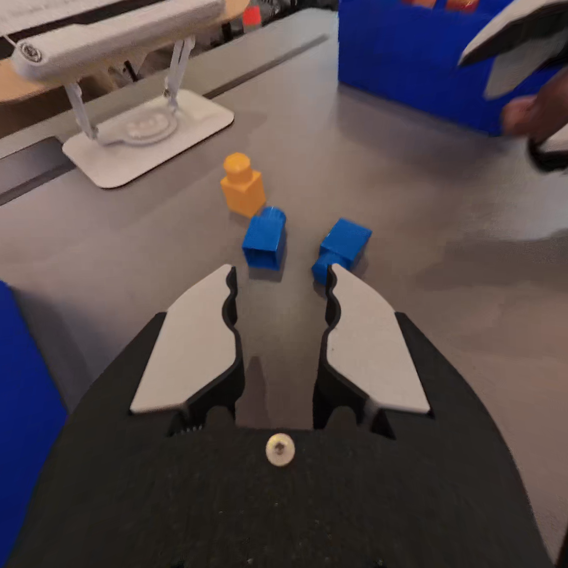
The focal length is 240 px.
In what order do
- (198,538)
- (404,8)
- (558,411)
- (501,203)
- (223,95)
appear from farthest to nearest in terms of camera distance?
1. (223,95)
2. (404,8)
3. (501,203)
4. (558,411)
5. (198,538)

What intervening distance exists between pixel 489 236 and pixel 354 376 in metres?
0.258

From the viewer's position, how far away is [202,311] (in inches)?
3.60

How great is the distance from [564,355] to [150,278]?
35.2 centimetres

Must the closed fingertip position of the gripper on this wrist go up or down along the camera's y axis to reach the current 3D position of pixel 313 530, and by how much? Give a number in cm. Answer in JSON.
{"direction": "down", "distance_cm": 5.0}

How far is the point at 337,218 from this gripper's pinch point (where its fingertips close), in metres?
0.144

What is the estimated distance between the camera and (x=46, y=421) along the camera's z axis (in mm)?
152

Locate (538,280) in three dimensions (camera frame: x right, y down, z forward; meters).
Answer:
(0.223, -0.004, 0.209)

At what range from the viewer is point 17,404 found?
0.142 meters

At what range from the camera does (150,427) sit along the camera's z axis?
0.185ft

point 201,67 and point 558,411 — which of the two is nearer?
point 558,411

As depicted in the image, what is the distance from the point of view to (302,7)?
8.071 feet

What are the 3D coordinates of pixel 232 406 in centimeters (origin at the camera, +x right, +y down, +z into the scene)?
(-3.7, 8.8, 17.1)

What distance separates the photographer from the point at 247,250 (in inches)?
8.62

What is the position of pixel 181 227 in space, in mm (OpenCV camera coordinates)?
(-115, -63, 267)

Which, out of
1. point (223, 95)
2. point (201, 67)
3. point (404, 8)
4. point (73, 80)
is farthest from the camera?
point (201, 67)

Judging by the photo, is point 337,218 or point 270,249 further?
point 337,218

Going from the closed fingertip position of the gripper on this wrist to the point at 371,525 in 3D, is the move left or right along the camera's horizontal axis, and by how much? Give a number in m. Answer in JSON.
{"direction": "right", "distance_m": 0.016}

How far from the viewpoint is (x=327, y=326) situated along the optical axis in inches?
7.89

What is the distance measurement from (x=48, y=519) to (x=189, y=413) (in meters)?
0.028

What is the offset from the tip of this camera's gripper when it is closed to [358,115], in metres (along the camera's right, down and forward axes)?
(0.112, -0.243, 0.214)

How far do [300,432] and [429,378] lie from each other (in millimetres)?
41

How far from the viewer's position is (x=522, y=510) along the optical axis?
0.044 meters

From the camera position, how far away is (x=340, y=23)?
1.132ft

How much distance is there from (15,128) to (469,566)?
5.399ft

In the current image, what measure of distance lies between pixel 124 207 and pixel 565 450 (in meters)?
0.443

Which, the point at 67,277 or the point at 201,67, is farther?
the point at 201,67
